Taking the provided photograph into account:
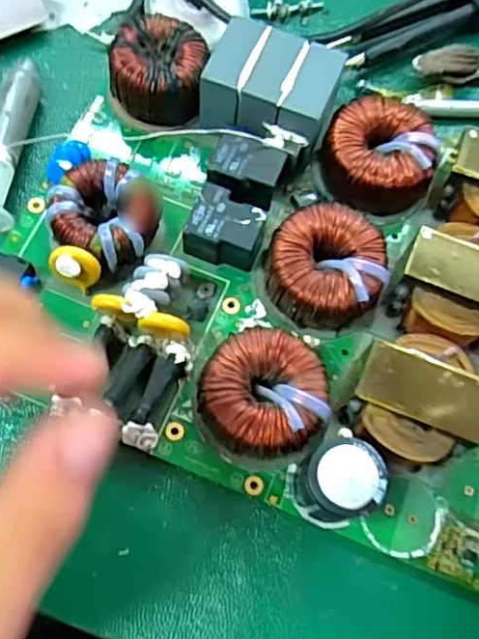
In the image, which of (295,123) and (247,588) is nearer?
(247,588)

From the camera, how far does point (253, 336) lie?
236mm

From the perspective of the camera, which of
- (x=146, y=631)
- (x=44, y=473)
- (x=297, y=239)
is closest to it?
(x=44, y=473)

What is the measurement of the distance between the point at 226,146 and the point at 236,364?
0.344ft

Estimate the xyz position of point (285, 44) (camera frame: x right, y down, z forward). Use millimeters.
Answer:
(20, -123, 287)

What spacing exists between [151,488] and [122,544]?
0.080 ft

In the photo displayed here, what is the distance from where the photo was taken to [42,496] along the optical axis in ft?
0.402

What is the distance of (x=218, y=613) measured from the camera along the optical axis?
226 mm

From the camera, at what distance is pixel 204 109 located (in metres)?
0.291

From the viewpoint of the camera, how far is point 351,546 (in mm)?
234

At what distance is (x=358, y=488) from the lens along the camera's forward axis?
0.214 m

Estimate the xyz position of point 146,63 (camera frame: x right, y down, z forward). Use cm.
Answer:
(-4.3, -11.7, 29.0)

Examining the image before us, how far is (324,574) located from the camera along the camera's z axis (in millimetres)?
231

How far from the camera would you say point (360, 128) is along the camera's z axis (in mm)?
282

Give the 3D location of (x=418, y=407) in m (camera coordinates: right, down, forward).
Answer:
(0.066, 0.033, 0.222)

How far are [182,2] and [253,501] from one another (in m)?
0.255

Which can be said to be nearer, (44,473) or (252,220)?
(44,473)

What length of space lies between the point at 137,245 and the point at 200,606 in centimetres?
14.9

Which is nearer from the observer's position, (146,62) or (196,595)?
(196,595)

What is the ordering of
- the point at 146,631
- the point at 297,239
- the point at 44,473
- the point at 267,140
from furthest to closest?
1. the point at 267,140
2. the point at 297,239
3. the point at 146,631
4. the point at 44,473

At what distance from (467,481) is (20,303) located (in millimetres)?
196

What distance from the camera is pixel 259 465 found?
0.243 meters
